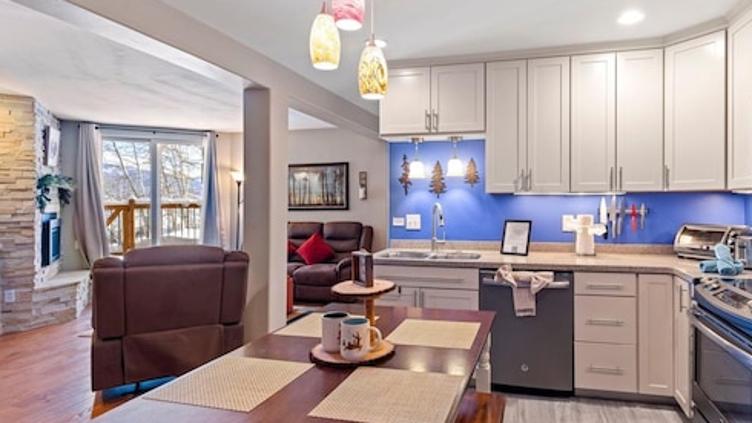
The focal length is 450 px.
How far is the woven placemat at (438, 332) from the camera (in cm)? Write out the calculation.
Endpoints: (390, 332), (476, 337)
Physical size ~ 32.2 cm
Apparent size = sqrt((476 - 390)**2 + (337 - 332)**2) = 86 px
Distance = focal length * physical size / apparent size = 450 * 32.2 / 86 = 168.5 cm
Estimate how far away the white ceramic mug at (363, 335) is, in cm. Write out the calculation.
Endpoints: (357, 315), (357, 360)
Physical size ~ 13.5 cm
Apparent size = 360 - 315 = 45 px
Distance = focal length * physical size / apparent size = 450 * 13.5 / 45 = 135.0 cm
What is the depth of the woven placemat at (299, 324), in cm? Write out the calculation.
Endpoints: (274, 332), (320, 336)
Physical size ~ 18.3 cm
Apparent size = sqrt((320 - 274)**2 + (336 - 332)**2) = 46 px
Distance = focal length * physical size / apparent size = 450 * 18.3 / 46 = 179.0 cm
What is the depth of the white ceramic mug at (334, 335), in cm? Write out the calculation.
Endpoints: (336, 311), (327, 352)
Physical size ~ 13.7 cm
Apparent size = sqrt((336 - 327)**2 + (352 - 311)**2) = 42 px
Distance = focal length * physical size / apparent size = 450 * 13.7 / 42 = 146.8 cm
